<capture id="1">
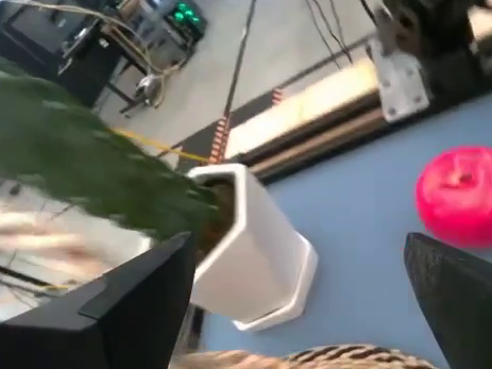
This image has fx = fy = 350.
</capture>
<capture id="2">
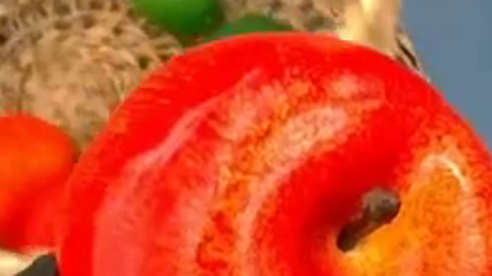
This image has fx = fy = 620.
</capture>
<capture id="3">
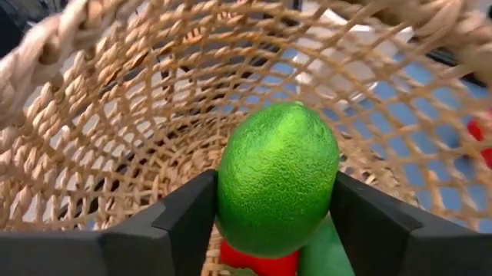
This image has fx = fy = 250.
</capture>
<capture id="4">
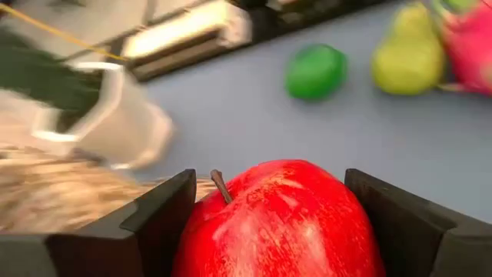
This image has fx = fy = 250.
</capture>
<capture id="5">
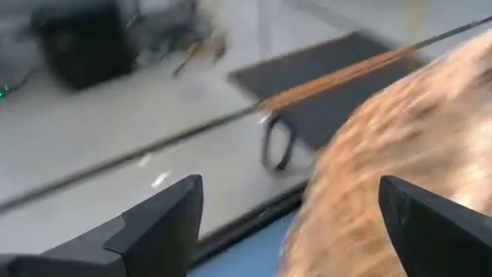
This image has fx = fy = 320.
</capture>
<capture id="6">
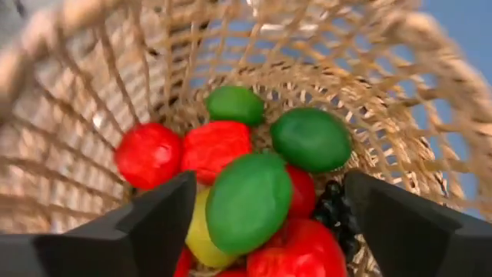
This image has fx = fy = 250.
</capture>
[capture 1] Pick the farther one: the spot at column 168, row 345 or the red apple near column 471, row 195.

The red apple near column 471, row 195

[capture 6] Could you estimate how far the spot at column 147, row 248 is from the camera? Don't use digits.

Sixty-seven millimetres

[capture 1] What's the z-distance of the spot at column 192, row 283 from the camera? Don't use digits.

Ninety-one millimetres

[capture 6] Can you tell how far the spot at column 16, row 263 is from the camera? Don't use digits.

Thirty-six millimetres

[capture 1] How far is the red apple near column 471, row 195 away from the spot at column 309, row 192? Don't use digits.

Two hundred eighteen millimetres

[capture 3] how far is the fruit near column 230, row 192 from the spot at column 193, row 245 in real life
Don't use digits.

Twenty-four millimetres

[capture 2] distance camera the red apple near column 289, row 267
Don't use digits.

Eighty-three millimetres

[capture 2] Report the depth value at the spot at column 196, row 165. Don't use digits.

Eighty-three millimetres

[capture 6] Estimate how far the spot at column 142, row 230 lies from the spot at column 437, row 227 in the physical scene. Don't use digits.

Seventy-four millimetres

